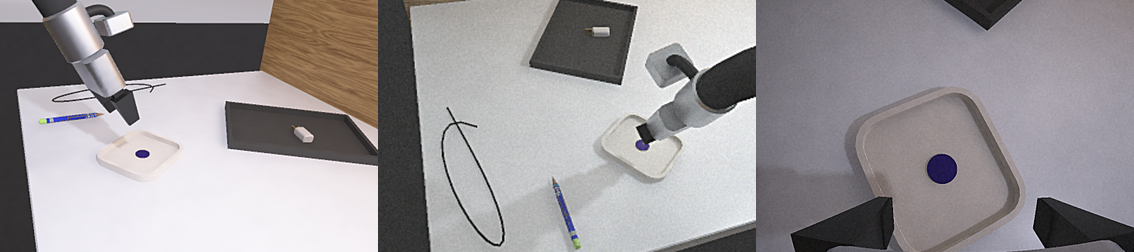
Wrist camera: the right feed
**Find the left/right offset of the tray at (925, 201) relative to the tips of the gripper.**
0.026 m to the left.

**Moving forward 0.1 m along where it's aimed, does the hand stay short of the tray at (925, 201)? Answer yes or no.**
No.

